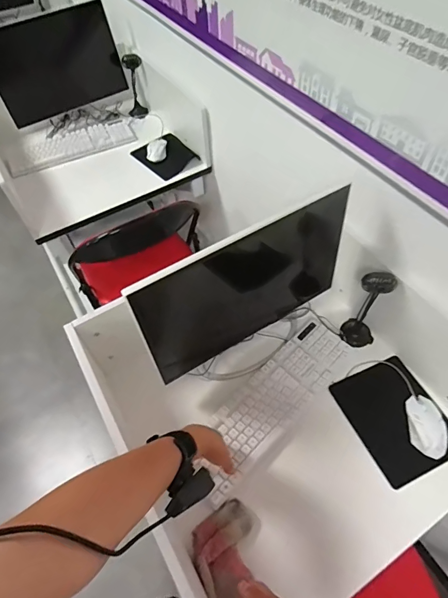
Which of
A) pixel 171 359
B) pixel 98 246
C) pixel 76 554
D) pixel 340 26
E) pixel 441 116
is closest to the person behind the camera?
pixel 76 554

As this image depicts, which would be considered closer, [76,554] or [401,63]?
[76,554]

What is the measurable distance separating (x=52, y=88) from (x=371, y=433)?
1.501m

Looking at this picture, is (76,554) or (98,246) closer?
(76,554)

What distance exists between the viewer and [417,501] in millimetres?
715

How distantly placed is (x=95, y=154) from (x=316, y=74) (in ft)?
2.687

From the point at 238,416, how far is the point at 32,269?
5.047 ft

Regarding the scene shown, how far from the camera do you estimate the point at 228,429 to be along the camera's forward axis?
77.1 cm

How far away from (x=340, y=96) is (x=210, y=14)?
38.6 centimetres

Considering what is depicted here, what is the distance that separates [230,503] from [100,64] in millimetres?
1538

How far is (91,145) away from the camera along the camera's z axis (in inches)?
50.66

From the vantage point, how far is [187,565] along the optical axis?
62.5 centimetres

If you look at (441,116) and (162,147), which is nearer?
(441,116)

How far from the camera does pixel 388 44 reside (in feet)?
1.772

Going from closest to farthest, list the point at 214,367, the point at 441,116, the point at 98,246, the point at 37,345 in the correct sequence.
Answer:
the point at 441,116 → the point at 214,367 → the point at 98,246 → the point at 37,345

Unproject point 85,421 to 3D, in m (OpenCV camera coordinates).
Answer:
(-0.525, 0.466, 1.496)

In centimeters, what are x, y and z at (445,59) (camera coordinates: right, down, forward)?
(27.5, -29.7, 48.7)

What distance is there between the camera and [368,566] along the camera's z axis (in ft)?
2.183

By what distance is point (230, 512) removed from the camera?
2.286 ft

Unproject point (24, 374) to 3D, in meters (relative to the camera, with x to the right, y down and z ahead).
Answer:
(-0.803, 0.301, 1.579)

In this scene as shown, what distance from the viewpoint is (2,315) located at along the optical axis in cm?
167.8

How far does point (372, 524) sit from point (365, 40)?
788mm

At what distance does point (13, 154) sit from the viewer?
49.05 inches
